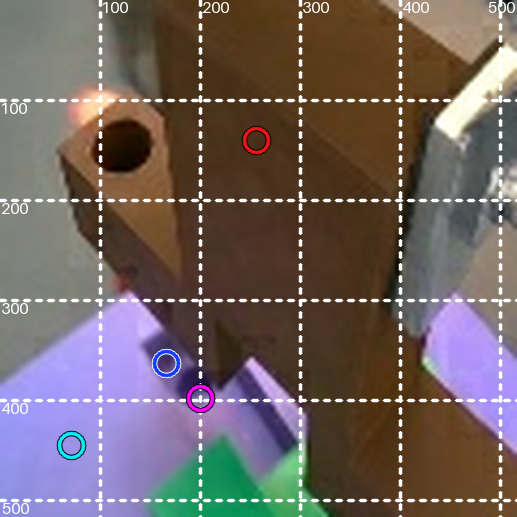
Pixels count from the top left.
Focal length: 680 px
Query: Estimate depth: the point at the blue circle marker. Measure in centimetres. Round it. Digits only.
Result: 32
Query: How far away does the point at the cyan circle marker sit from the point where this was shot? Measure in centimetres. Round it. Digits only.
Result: 28
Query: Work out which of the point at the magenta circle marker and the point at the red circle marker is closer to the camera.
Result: point at the red circle marker
